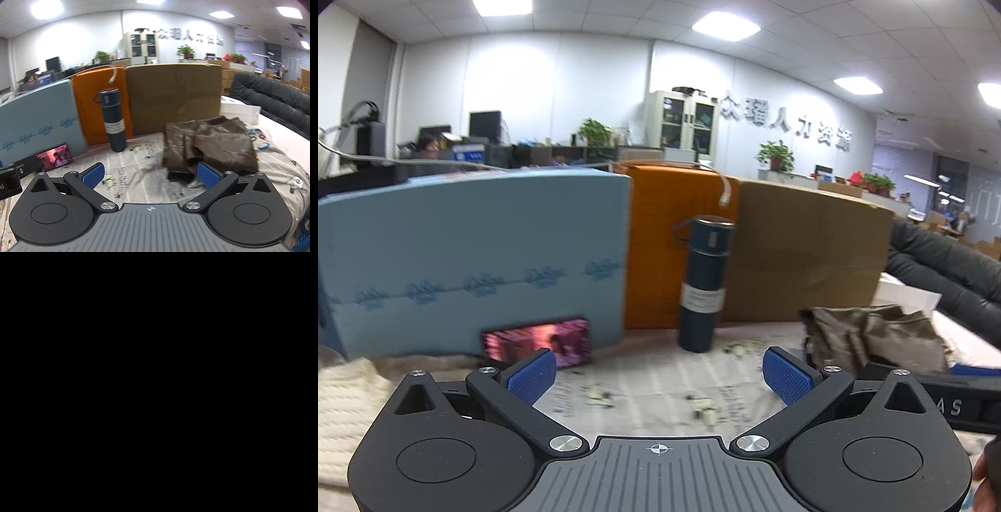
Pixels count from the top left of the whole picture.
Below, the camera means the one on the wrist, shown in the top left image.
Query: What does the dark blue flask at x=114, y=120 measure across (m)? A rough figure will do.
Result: about 0.06 m
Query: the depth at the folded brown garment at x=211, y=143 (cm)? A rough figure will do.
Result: about 33 cm
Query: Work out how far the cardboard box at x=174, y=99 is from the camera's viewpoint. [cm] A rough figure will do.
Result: about 57 cm
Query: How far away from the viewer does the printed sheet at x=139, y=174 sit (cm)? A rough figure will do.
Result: about 38 cm
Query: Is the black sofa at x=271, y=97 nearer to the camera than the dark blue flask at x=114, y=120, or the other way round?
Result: the dark blue flask
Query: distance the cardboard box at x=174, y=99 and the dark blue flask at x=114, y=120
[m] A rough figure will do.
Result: about 0.26 m
